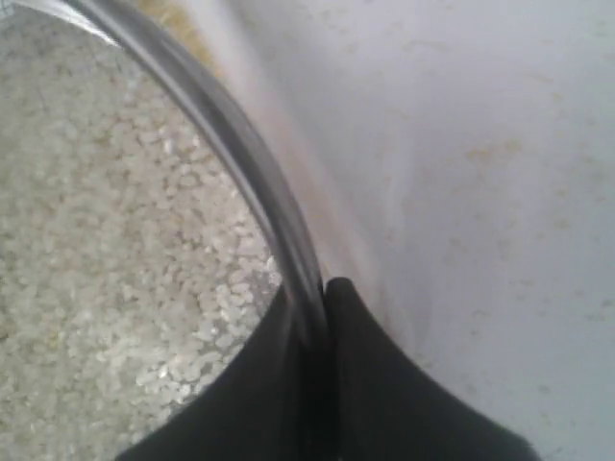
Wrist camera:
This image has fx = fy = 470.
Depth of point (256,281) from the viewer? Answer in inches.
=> Depth: 5.4 in.
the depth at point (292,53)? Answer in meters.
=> Somewhere near 0.170 m.
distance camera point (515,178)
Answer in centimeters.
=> The depth is 17.0 cm.
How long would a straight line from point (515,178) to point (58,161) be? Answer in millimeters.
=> I get 150 mm.
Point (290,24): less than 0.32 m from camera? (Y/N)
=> Y
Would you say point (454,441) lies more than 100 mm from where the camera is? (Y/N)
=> N
